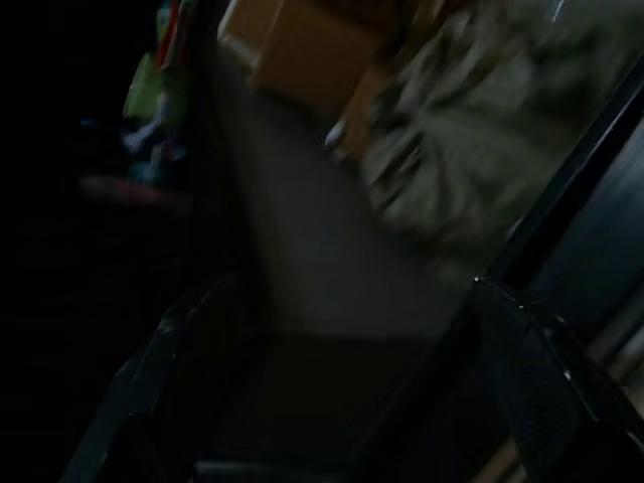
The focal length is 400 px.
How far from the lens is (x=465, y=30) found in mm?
650

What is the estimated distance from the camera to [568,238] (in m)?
0.120

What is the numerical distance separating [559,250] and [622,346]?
0.104 feet

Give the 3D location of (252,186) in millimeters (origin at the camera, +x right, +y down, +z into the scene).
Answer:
(-141, -110, 780)

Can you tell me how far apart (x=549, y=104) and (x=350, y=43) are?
480mm

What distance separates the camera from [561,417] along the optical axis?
69 mm

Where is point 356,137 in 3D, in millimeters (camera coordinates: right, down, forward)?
(76, -248, 938)

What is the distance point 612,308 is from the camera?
0.103m

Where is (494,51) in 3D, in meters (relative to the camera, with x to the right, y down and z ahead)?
(0.258, -0.290, 0.598)

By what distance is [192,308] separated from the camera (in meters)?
0.085

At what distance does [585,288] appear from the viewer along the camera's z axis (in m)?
0.110

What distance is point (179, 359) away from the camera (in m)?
0.073

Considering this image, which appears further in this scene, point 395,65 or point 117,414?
point 395,65

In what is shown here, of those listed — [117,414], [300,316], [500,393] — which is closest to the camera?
[117,414]

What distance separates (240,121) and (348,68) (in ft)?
0.935

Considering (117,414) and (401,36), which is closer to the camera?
(117,414)

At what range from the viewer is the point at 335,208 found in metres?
0.845

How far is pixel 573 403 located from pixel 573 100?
647mm

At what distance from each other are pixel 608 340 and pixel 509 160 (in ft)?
1.904

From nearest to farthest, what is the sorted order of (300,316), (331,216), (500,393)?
1. (500,393)
2. (300,316)
3. (331,216)

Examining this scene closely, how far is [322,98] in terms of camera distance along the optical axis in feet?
3.188

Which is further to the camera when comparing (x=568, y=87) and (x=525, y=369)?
(x=568, y=87)
